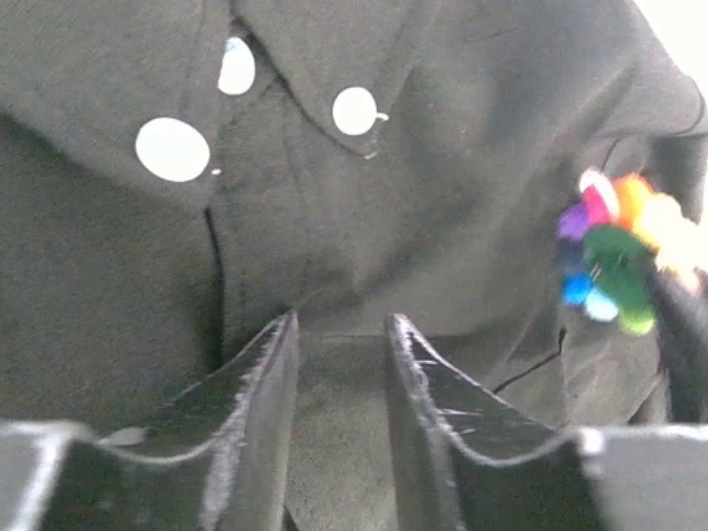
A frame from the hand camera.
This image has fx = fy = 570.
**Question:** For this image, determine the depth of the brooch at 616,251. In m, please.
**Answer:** That's 0.225 m.

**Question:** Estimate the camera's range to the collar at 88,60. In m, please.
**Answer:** 0.092 m.

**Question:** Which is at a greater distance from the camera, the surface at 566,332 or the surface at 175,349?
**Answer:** I'd go with the surface at 566,332.

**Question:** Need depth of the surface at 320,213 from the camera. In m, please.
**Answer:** The surface at 320,213 sits about 0.143 m away.

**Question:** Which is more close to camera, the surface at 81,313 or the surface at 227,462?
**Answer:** The surface at 227,462.

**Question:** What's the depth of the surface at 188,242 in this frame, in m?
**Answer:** Close to 0.124 m.

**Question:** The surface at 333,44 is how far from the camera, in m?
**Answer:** Its depth is about 0.137 m.

